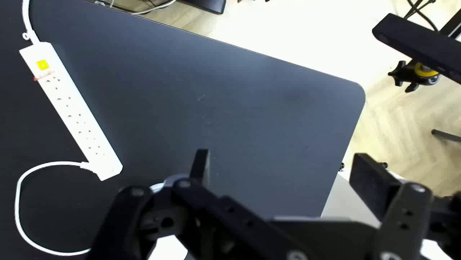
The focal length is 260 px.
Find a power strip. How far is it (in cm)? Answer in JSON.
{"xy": [40, 57], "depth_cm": 56.1}
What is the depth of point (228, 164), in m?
0.727
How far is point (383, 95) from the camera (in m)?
1.572
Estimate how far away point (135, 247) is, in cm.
8.1
